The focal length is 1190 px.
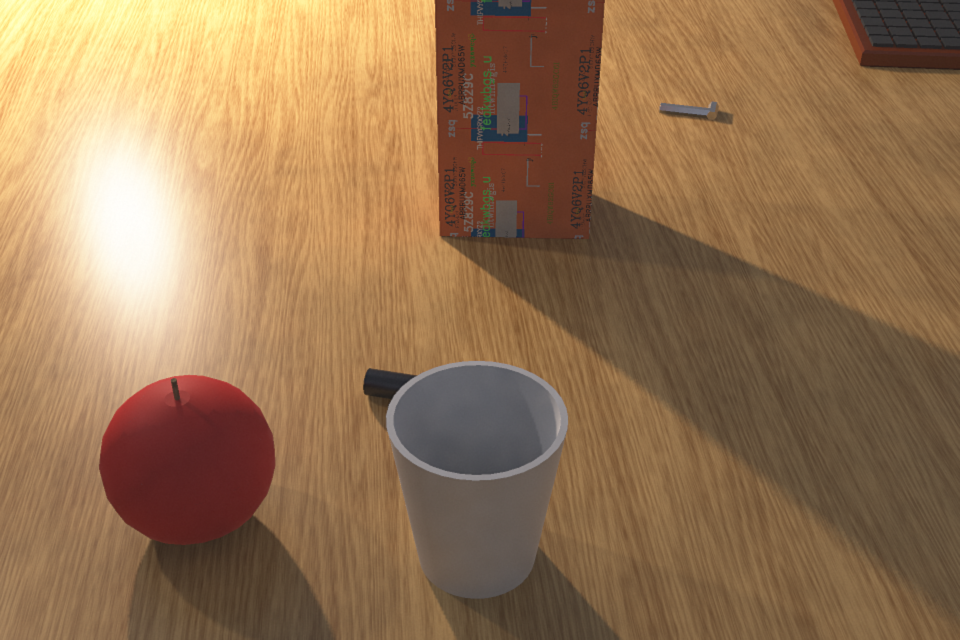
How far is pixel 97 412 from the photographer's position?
611 millimetres

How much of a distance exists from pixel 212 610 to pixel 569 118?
35.0 cm

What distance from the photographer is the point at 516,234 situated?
0.745m

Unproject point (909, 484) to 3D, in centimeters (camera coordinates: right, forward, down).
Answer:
(20.6, 56.9, 7.9)

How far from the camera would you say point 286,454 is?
58.5cm

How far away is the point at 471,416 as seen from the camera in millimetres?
525

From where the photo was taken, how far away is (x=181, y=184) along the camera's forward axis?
80.1cm

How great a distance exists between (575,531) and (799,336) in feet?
0.660

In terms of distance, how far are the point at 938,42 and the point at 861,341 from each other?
40.8cm

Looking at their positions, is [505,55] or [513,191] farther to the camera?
[513,191]

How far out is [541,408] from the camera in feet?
1.660

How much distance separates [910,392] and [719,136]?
0.967ft

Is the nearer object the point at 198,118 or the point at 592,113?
the point at 592,113

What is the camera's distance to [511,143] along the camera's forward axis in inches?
27.87

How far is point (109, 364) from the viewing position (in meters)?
0.643

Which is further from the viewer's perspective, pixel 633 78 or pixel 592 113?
pixel 633 78

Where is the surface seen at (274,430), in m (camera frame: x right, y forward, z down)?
(-0.104, 0.600, 0.056)
